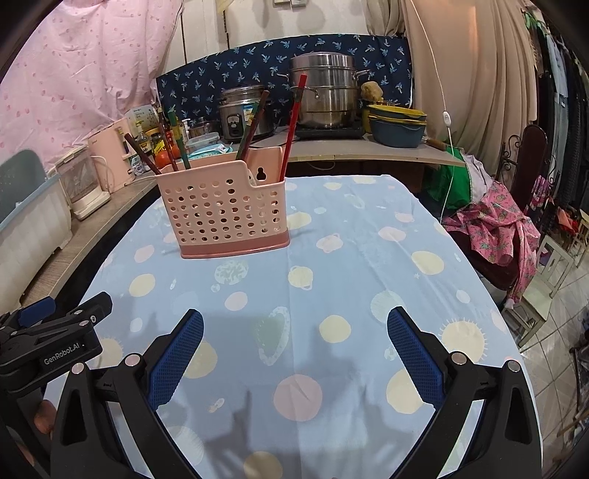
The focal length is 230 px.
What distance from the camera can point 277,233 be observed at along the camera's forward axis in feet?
1.148

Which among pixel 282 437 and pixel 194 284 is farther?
pixel 194 284

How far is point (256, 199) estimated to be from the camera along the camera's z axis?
1.013 ft

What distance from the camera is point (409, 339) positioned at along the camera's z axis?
0.280 ft

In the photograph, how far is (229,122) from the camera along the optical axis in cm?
86.1

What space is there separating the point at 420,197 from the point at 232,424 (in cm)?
101.0

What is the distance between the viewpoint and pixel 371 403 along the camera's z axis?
168mm

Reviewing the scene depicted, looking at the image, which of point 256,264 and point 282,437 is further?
point 256,264

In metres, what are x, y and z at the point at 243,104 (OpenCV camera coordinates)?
(-0.225, -0.607, 0.816)

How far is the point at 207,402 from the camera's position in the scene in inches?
6.93

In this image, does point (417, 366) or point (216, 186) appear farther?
point (216, 186)

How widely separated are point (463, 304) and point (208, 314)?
1.092ft

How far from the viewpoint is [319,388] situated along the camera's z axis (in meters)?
0.187

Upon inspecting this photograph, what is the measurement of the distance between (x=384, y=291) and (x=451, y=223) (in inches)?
31.06

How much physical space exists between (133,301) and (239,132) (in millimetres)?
837

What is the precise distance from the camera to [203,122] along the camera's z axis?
1.027 meters

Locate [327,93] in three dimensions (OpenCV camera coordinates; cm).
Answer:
(11.9, -57.8, 71.0)
